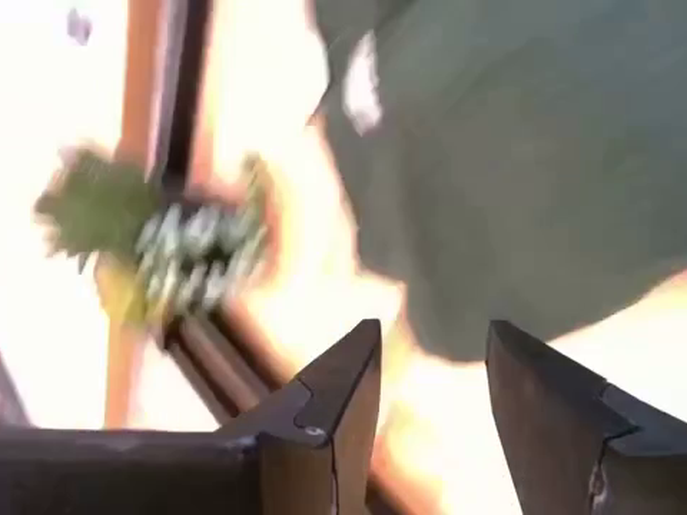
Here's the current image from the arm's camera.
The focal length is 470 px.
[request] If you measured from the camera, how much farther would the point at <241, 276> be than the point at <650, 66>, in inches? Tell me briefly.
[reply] From the camera, the point at <241, 276> is more distant than the point at <650, 66> by 5.4in.
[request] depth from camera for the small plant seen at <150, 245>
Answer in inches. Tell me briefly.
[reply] The depth of the small plant seen at <150, 245> is 10.2in.
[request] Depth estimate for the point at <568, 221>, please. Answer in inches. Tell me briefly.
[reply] The point at <568, 221> has a depth from the camera of 6.5in.
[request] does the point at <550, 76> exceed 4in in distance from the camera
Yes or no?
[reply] yes
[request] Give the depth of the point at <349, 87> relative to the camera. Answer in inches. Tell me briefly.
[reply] The camera sees the point at <349, 87> at a depth of 9.2in.
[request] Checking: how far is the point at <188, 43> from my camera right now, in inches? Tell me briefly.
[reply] The camera is separated from the point at <188, 43> by 12.6in.
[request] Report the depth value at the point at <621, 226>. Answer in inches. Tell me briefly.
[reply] The camera sees the point at <621, 226> at a depth of 6.1in.
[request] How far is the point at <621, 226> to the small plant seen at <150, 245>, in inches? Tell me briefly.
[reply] As the crow flies, the point at <621, 226> to the small plant seen at <150, 245> is 8.9in.
